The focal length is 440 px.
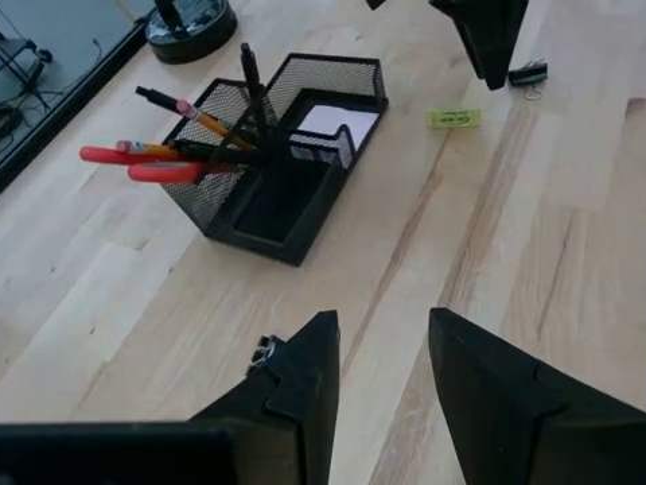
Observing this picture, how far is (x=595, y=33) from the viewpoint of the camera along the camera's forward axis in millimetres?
428

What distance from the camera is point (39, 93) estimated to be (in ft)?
8.172

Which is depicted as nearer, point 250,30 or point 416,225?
point 416,225

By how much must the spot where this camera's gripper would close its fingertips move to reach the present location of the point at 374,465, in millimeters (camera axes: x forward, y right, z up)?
(163, 18, -121)

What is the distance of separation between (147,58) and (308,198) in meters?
0.406

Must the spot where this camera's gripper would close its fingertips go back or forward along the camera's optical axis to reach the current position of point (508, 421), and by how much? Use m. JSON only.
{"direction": "back", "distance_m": 0.044}

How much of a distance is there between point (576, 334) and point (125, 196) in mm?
445

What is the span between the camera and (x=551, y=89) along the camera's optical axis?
15.87 inches

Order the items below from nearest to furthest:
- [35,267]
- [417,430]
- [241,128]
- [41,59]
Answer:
1. [417,430]
2. [241,128]
3. [35,267]
4. [41,59]

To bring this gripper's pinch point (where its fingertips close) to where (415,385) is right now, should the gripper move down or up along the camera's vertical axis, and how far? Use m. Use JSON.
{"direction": "down", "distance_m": 0.077}

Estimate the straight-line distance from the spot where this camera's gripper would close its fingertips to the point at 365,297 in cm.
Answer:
23.1

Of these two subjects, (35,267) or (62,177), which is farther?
(62,177)

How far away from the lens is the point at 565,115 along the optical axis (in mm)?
382

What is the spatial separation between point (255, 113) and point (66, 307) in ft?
0.833

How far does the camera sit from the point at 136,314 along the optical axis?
1.272ft

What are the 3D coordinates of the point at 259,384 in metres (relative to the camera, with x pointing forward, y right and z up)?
(0.068, -0.010, -0.022)

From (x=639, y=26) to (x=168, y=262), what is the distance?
51.3cm

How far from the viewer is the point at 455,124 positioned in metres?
0.410

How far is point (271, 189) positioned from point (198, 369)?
0.564 feet

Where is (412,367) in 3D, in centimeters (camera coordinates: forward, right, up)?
(29.9, 6.2, -8.7)

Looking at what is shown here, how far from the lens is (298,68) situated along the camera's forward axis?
1.504 feet

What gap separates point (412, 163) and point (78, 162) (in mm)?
404

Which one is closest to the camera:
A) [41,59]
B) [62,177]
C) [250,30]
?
[62,177]

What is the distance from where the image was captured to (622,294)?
28.6cm

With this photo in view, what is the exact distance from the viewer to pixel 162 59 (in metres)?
0.616

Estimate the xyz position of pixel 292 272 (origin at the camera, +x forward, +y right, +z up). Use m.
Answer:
(0.369, -0.025, -0.026)

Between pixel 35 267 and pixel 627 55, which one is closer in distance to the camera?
pixel 627 55
